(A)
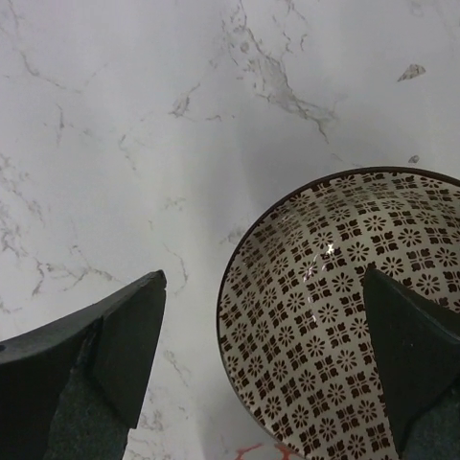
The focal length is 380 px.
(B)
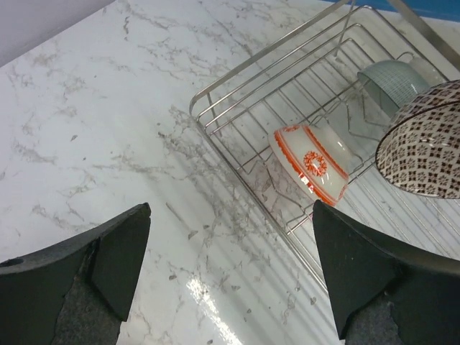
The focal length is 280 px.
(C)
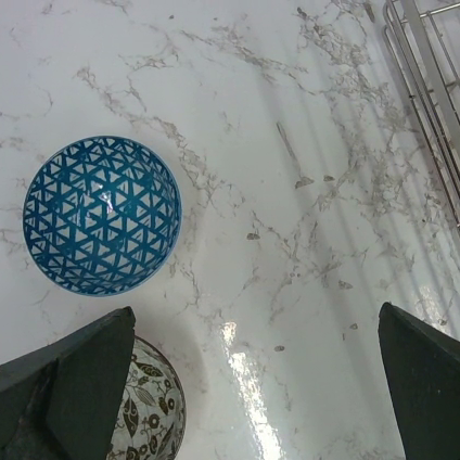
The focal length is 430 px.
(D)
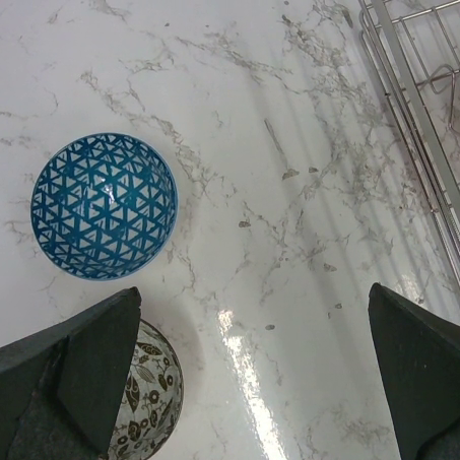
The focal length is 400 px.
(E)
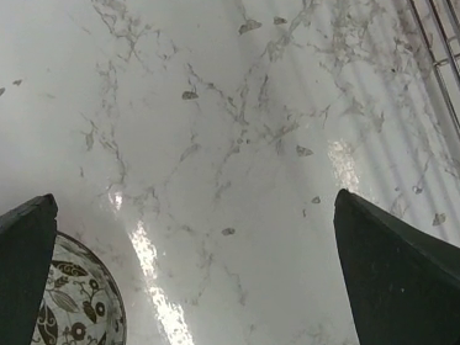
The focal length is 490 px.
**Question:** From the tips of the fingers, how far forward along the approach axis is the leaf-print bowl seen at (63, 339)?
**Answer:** 1.8 cm

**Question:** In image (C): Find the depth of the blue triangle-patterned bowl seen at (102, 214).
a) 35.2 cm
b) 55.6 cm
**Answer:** a

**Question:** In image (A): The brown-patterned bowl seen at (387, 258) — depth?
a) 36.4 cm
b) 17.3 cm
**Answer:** b

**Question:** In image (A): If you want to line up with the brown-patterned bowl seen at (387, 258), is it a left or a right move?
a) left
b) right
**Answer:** b

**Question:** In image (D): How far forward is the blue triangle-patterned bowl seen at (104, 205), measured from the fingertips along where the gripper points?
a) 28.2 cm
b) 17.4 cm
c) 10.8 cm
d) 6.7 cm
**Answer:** b

